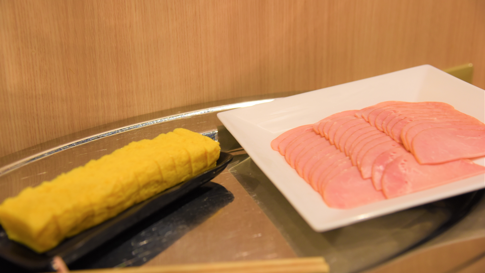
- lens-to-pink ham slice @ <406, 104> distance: 52.0 centimeters
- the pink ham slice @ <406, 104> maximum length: 9.0 centimeters
